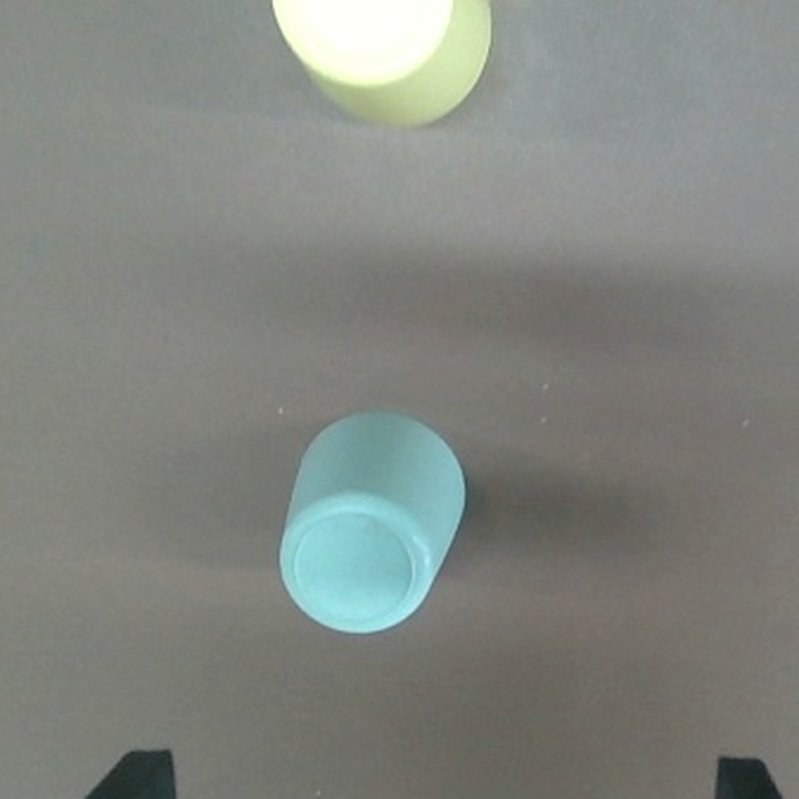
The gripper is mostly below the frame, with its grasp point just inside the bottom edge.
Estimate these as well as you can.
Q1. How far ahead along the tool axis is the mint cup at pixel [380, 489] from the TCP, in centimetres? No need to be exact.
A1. 18 cm

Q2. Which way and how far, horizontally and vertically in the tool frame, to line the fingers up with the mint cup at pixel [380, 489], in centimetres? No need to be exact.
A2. left 4 cm, up 2 cm

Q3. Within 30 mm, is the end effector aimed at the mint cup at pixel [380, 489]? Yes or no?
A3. no

